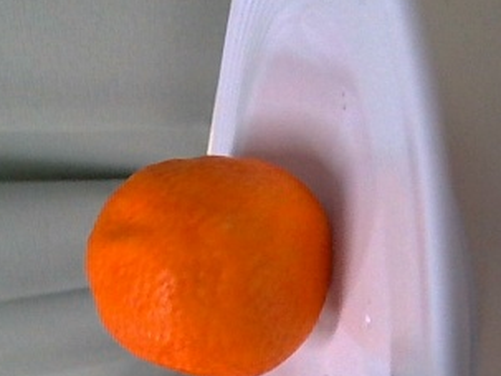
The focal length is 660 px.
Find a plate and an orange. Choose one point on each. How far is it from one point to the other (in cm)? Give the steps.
Plate: pixel (326, 98), depth ≈ 17.4 cm
Orange: pixel (209, 250), depth ≈ 15.6 cm
Offset across the image ≈ 4.9 cm
Depth offset = 17.4 - 15.6 = 1.8 cm
Straight-line distance = sqrt(offset across the image^2 + depth offset^2) = sqrt(4.9^2 + 1.8^2) = 5.2 cm
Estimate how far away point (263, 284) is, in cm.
16.0
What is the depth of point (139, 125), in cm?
34.2
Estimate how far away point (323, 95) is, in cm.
17.6
